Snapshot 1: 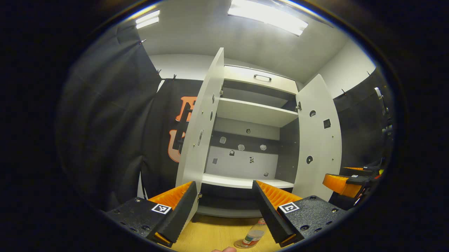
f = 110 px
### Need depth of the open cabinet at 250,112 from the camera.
about 68.1 centimetres

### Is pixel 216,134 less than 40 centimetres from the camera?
no

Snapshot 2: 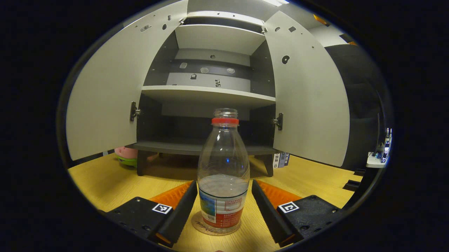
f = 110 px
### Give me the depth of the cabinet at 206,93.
about 35.6 centimetres

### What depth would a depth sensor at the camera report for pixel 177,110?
about 56.9 centimetres

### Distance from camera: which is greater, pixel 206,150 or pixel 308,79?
pixel 308,79

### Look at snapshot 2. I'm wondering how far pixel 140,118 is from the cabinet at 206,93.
about 26.1 centimetres

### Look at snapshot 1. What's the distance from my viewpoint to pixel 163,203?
about 7.4 centimetres

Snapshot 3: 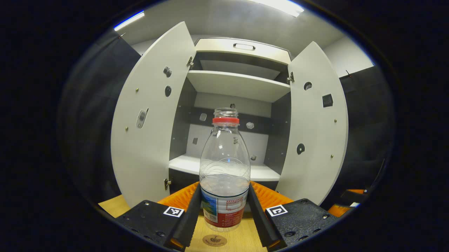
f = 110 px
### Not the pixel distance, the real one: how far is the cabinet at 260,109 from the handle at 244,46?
about 45.2 centimetres

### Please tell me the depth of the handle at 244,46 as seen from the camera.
about 43.1 centimetres

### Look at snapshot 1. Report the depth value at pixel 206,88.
about 30.5 centimetres

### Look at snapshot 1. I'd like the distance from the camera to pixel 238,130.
about 82.9 centimetres

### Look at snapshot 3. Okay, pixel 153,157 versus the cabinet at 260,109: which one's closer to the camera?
pixel 153,157

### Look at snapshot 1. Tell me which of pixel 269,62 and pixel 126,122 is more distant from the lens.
pixel 269,62

